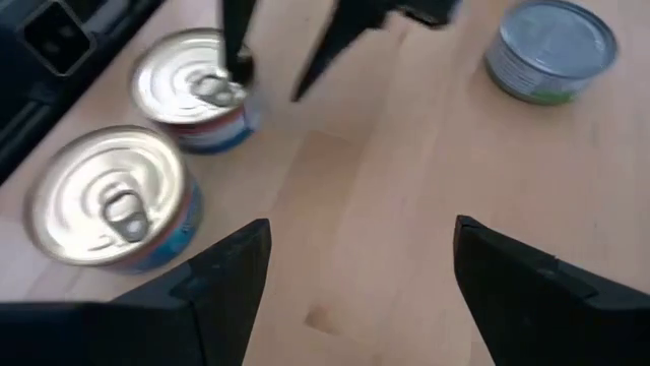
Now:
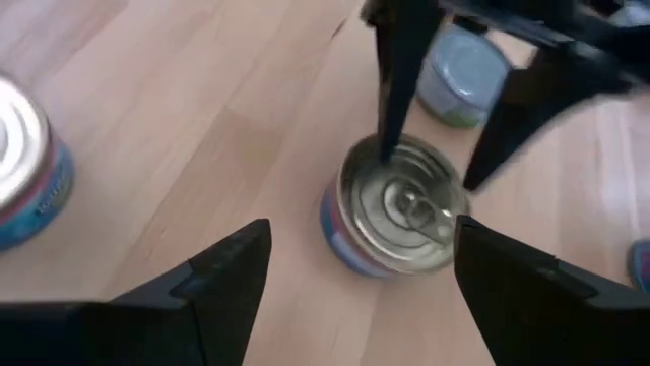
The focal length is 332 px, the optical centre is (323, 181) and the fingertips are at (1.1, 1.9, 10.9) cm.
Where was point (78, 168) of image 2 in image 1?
[206, 196]
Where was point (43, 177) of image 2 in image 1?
[184, 204]
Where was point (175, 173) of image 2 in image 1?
[276, 191]
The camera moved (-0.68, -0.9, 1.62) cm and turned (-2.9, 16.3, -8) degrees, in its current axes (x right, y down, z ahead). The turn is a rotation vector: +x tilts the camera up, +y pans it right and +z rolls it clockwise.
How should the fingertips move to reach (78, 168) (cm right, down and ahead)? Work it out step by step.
Same point in image 1: (206, 196)
Lens distortion: small
Corrected for the turn = (206, 196) rotated by (2.9, -16.3, 8) degrees = (85, 154)
Disparity in y = 154 - 168 = -14 px
Pixels from centre = 154 - 181 = -27 px
Depth = (focal length * move down - pixels from centre * move ahead) / disparity = (332 * (-0.9) - (-27) * 1.62) / (-14) = (-298.8 - (-43.74)) / (-14) = -255.06 / (-14) = 18.2 cm
Right of the camera: about -13.6 cm
Down from the camera: about -0.7 cm
Offset = (right, down, depth) - fingertips = (-13.6, -0.7, 18.2) - (1.1, 1.9, 10.9) = (-14.7, -2.6, 7.3) cm
Is that point where the fingertips would close? no
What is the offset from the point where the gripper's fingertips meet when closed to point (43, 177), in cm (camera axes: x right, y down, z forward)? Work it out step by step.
Same point in image 1: (184, 204)
Lens distortion: small
Corrected for the turn = (184, 204) rotated by (2.9, -16.3, 8) degrees = (53, 159)
Disparity in y = 159 - 177 = -18 px
Pixels from centre = 159 - 181 = -22 px
Depth = (focal length * move down - pixels from centre * move ahead) / disparity = (332 * (-0.9) - (-22) * 1.62) / (-18) = (-298.8 - (-35.64)) / (-18) = -263.16 / (-18) = 14.6 cm
Right of the camera: about -12.5 cm
Down from the camera: about -0.2 cm
Offset = (right, down, depth) - fingertips = (-12.5, -0.2, 14.6) - (1.1, 1.9, 10.9) = (-13.6, -2.1, 3.7) cm
Is that point where the fingertips would close? no
